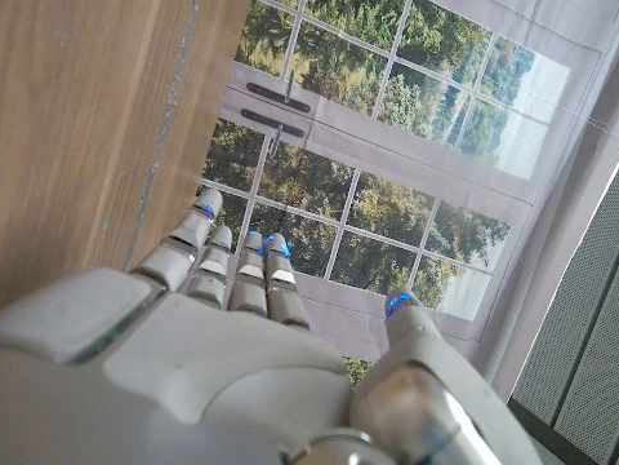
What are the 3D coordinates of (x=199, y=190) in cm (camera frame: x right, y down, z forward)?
(-21.4, -7.4, 55.6)

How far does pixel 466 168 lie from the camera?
65.4 centimetres

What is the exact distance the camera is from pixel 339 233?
2.044ft

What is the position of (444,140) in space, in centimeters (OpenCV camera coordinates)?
(28.9, -18.3, 63.6)

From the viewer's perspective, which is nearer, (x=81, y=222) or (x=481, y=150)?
(x=81, y=222)

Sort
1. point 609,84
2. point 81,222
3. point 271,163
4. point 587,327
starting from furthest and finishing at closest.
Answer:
point 587,327 → point 609,84 → point 271,163 → point 81,222

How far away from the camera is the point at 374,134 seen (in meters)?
0.61

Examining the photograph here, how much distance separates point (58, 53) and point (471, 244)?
74.5cm

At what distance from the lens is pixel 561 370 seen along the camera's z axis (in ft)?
4.01

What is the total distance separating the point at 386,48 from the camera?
0.59 meters

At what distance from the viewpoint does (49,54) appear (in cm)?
13.7

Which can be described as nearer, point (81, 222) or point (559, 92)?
point (81, 222)

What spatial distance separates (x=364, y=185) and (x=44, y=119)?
0.54 meters

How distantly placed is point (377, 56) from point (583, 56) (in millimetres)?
467

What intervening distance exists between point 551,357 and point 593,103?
1.06 metres

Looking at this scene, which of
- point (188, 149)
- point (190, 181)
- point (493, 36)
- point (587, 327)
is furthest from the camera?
point (587, 327)

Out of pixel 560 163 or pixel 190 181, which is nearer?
pixel 190 181

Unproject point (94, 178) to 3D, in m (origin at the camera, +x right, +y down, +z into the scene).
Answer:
(-0.152, -0.035, 0.202)

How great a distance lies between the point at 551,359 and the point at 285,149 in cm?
145.7

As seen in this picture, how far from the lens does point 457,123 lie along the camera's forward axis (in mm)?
636

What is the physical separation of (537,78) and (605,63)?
0.16 meters

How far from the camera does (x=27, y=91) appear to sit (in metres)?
0.13

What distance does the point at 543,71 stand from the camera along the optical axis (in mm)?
649
